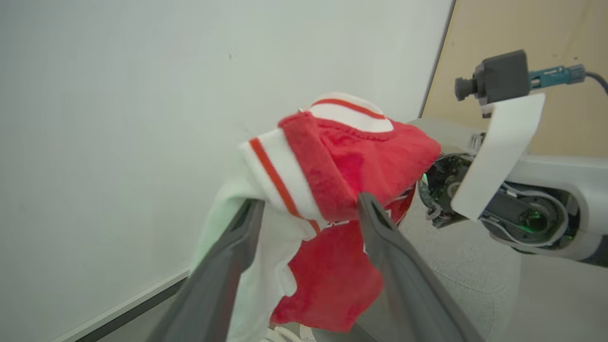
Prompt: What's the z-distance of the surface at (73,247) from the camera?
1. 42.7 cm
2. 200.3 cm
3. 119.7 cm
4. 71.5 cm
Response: 1

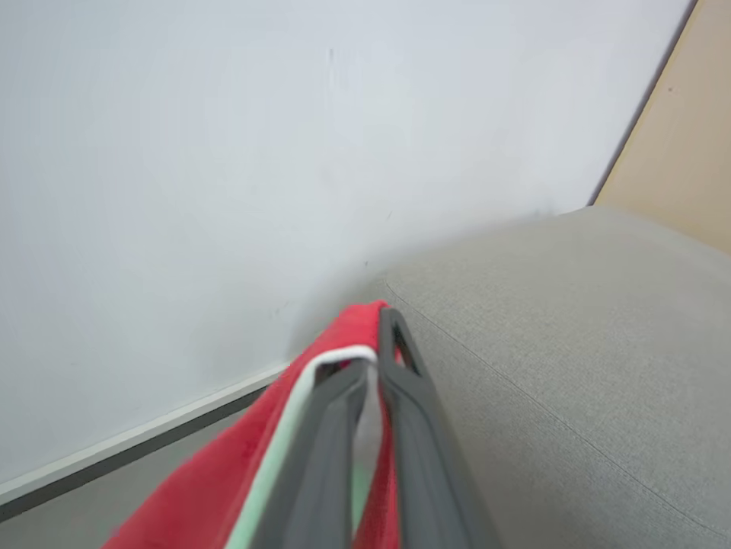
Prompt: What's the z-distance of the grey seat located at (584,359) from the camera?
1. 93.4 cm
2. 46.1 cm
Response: 2

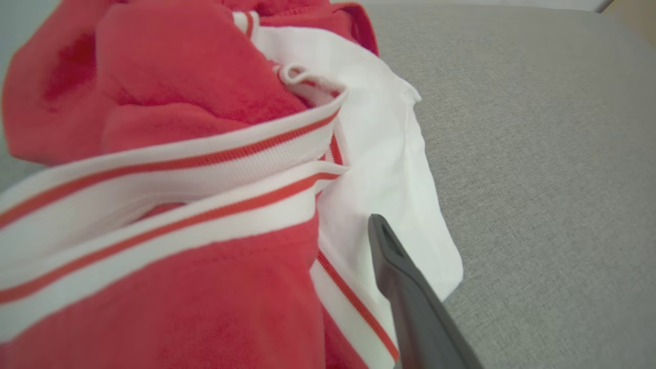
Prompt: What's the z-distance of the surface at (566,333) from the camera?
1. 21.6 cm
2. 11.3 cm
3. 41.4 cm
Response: 2

